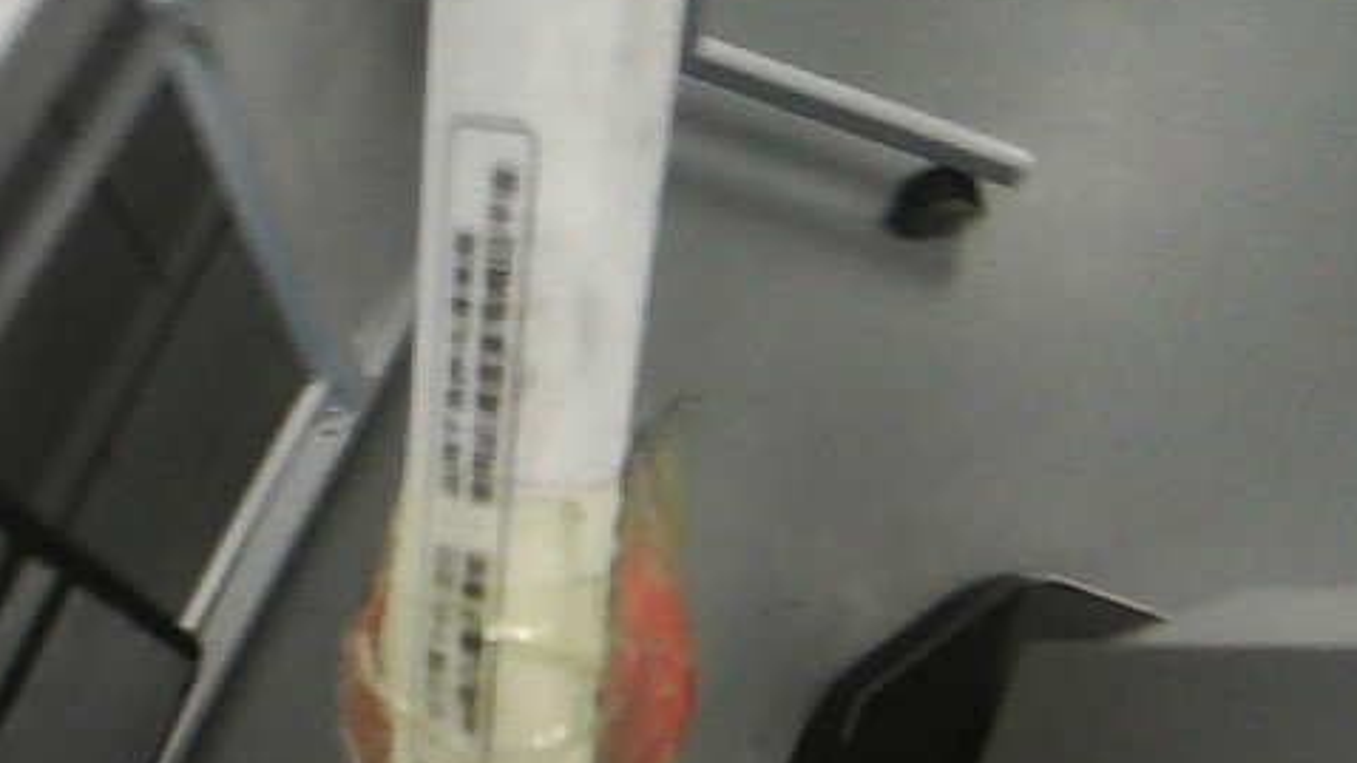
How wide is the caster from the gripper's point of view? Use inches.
about 2.7 inches
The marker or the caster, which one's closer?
the marker
